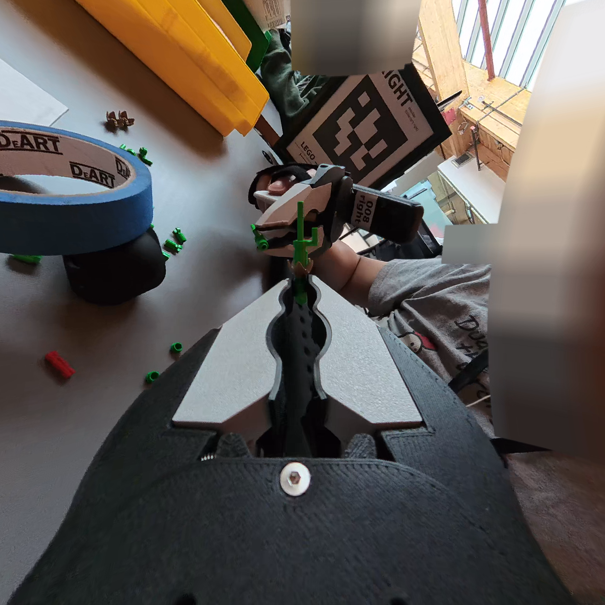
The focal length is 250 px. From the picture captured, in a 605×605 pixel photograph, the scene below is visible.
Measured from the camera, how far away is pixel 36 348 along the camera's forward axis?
0.13 m

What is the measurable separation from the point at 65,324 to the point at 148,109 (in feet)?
0.96

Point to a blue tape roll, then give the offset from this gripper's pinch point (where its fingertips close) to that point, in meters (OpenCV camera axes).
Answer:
(75, 209), offset (-0.099, -0.027, -0.041)

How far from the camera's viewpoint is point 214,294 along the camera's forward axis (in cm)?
24.7

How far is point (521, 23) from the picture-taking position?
4.48 metres

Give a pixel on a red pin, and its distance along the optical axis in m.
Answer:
(59, 364), 0.130 m

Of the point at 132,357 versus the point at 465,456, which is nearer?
the point at 465,456

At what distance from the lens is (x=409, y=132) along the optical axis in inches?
21.28

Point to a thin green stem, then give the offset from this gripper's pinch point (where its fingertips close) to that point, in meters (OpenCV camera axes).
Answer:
[300, 235], offset (-0.001, -0.021, -0.018)

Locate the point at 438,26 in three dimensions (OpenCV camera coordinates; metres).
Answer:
(2.449, -4.962, 4.561)

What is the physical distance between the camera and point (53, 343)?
13.5 cm

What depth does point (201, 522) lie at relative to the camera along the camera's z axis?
0.147 ft

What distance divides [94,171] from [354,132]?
0.55m

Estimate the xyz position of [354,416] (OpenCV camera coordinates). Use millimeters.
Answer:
(13, 29, 65)

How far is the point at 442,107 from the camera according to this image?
2.373ft

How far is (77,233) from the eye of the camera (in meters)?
0.12

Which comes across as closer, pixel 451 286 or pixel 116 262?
pixel 116 262

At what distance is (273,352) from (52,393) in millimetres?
125

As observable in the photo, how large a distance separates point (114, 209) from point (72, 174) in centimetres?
8.3

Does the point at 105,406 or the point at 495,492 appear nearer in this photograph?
the point at 495,492
